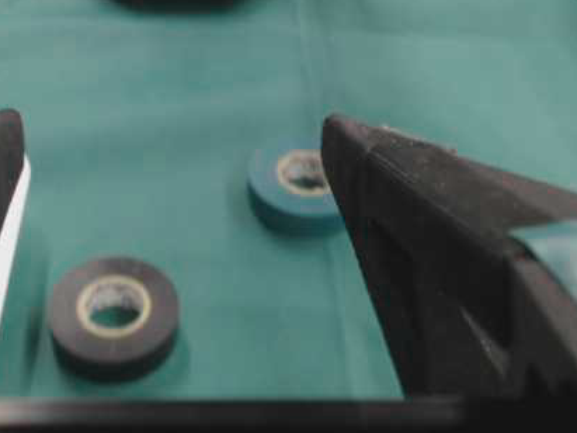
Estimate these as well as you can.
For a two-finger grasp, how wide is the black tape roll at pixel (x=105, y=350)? ~6.5 centimeters
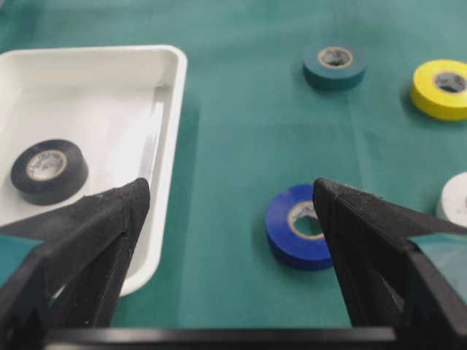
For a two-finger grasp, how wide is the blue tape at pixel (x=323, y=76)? ~6.7 centimeters
